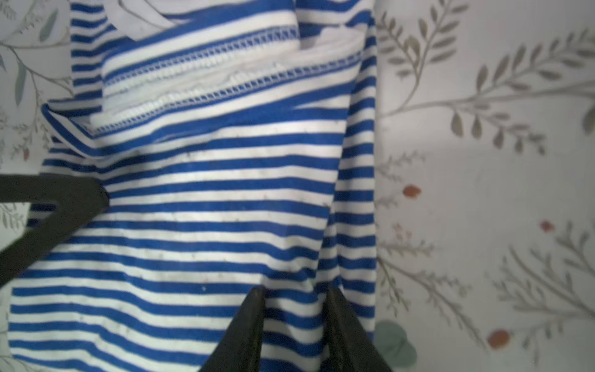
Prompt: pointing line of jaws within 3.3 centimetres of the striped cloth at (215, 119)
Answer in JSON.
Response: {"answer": false}

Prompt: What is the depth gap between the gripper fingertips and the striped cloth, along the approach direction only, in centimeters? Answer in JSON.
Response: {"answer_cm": 4}

